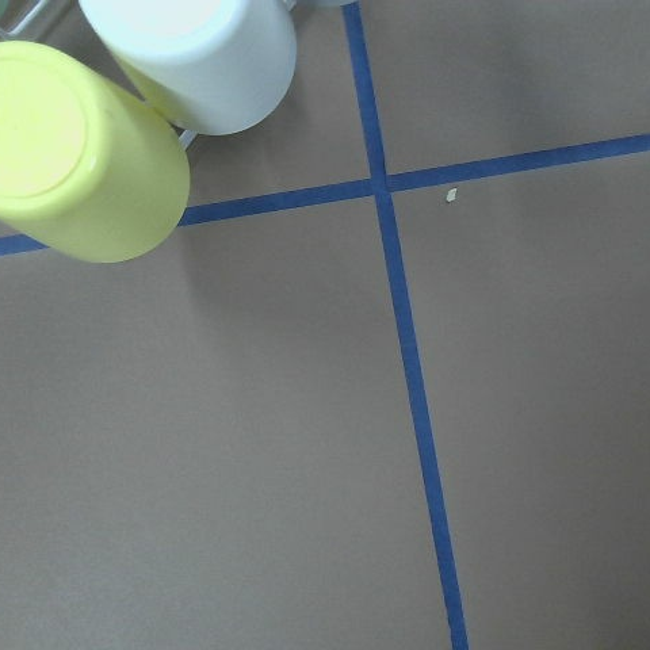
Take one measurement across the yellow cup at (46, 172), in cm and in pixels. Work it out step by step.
True span ≈ 5.6 cm
Opposite edges: (16, 228), (100, 76)
Apparent span = √((100 - 16)² + (228 - 76)²) = 174 px
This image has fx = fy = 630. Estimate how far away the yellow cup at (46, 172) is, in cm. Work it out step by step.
Depth = focal length × true span / apparent span = 630 × 5.6 / 174 = 20.3 cm
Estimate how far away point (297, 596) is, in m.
0.369
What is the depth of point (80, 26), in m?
0.346
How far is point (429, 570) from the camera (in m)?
0.373
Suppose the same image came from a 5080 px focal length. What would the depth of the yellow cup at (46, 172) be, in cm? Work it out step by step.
Depth = focal length × true span / apparent span = 5080 × 5.6 / 174 = 163.5 cm
